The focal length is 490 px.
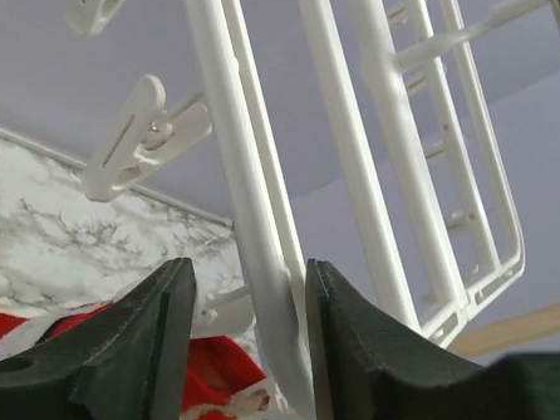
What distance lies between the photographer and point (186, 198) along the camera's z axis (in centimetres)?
88.5

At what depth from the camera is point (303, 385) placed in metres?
0.142

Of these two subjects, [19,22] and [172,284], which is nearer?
[172,284]

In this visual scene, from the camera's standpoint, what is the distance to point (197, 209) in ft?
3.017

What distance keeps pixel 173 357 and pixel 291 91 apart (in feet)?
1.975

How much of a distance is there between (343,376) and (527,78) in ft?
2.713

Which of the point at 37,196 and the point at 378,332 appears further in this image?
the point at 37,196

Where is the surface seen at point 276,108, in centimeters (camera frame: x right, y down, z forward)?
(-0.5, -14.8, 72.1)

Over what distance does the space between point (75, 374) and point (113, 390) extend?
0.016 m

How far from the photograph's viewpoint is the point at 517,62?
74.5 centimetres

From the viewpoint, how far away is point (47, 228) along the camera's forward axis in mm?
608

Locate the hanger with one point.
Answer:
[227,127]

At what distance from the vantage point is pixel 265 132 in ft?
0.500

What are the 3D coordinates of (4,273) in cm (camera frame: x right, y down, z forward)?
(-30.4, 7.0, 53.4)

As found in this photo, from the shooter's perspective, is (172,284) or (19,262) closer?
(172,284)

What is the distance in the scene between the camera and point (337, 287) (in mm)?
116

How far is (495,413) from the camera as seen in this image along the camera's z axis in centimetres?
3.9

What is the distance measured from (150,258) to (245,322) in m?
0.625
